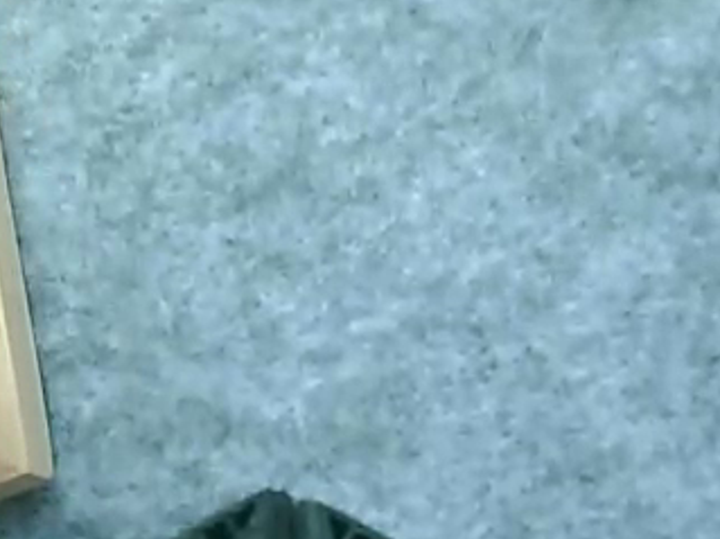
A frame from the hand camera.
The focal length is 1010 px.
What's the camera's distance to the spot at (222, 161)?

6.9 inches

What's the camera's distance to the spot at (644, 303)?

5.9 inches

What's the camera's distance to the spot at (299, 253)?

6.5 inches

What's the camera's distance to the spot at (452, 206)?

6.4 inches

What's the camera's distance to the spot at (414, 59)?

6.8 inches

What's the camera's distance to the spot at (48, 377)?

6.7 inches

